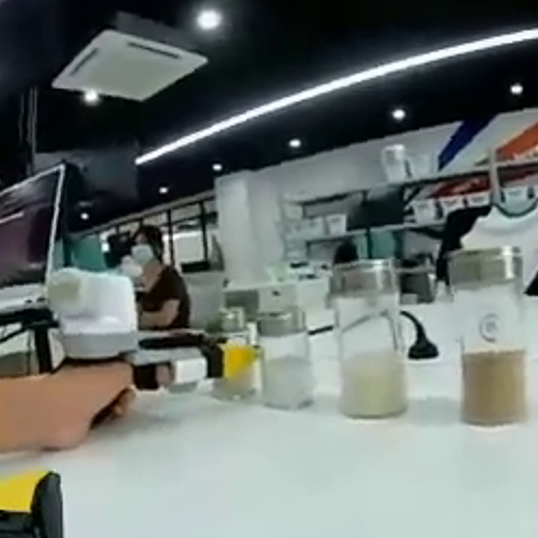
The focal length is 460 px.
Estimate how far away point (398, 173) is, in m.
5.267
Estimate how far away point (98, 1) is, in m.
2.517
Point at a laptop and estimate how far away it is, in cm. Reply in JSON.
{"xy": [20, 221], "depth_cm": 75.8}
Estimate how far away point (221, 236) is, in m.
5.658
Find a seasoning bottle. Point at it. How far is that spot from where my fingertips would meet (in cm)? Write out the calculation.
Where the fingertips would meet: at (349, 462), depth ≈ 12.8 cm
Seasoning bottle: at (366, 297), depth ≈ 33.4 cm
Ahead = object depth - fingertip depth = 33.4 - 12.8 = 20.6 cm
Right of the fingertips ≈ 2.9 cm
Down from the fingertips ≈ -4.0 cm
Total distance = √(ahead² + right² + down²) = √(20.6² + 2.9² + (-4.0)²) = 21.2 cm
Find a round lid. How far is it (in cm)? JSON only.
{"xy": [476, 266], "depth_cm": 28.4}
